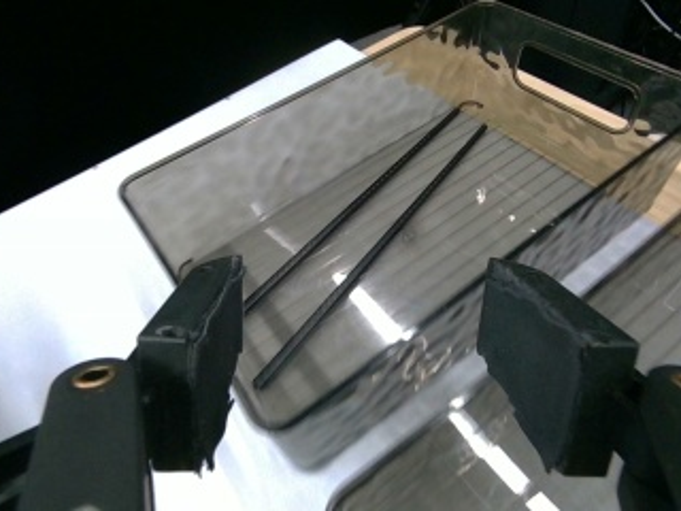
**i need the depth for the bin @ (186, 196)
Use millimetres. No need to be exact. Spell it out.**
Two hundred fifty-nine millimetres.

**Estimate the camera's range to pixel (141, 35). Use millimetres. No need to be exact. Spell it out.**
Four hundred eighty millimetres.

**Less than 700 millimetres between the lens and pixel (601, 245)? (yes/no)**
Yes.

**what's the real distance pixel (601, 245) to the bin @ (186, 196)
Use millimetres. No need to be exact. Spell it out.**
Two hundred thirty-five millimetres.

